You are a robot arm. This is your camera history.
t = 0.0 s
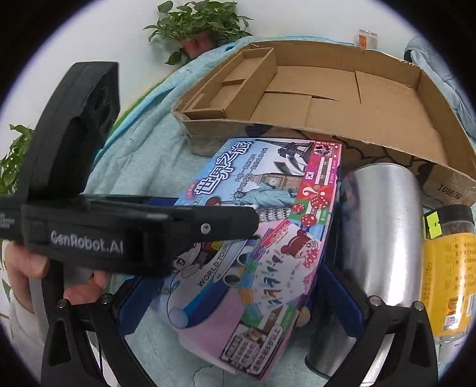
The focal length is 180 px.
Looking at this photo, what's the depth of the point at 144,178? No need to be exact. 29 cm
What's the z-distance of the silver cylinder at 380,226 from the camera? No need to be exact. 9 cm
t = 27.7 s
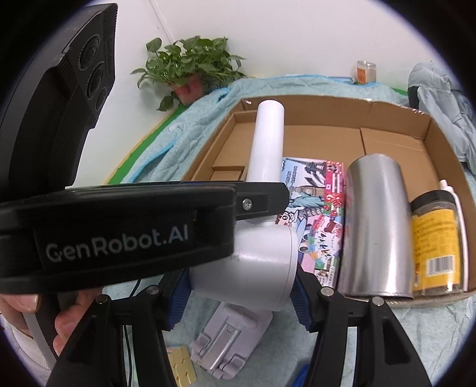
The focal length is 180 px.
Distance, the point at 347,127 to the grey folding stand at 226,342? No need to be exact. 44 cm
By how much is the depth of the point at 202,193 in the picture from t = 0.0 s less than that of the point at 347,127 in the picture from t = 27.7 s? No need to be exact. 17 cm
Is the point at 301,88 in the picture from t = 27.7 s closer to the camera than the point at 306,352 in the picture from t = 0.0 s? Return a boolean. False
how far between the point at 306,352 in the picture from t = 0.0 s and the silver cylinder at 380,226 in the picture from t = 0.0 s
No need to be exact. 13 cm
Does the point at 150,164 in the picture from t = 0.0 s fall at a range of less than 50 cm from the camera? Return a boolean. True
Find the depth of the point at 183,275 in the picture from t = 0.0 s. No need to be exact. 11 cm
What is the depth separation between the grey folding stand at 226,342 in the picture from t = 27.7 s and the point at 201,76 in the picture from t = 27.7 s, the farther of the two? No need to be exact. 47 cm
